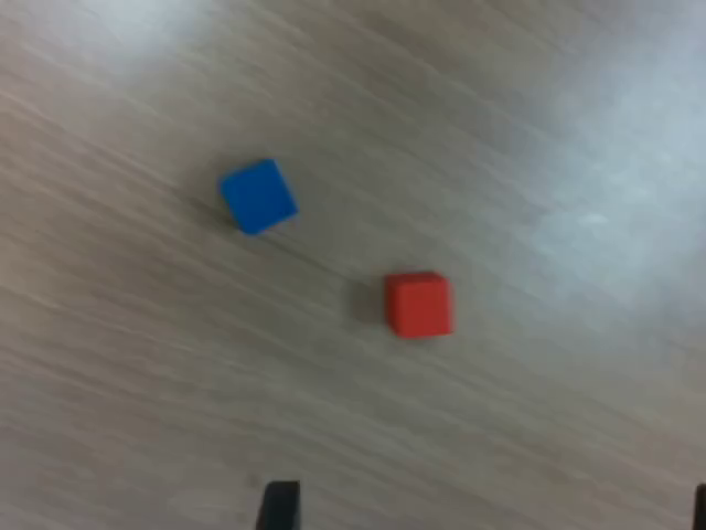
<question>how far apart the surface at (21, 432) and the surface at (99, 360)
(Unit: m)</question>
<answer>About 0.047m apart.</answer>
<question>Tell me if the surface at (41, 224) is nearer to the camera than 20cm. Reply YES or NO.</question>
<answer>NO</answer>
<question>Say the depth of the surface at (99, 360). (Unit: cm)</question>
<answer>About 30.6cm from the camera.</answer>
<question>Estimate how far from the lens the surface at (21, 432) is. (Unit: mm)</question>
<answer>Around 305mm.</answer>
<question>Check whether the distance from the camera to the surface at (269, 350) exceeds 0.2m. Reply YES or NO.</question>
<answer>YES</answer>
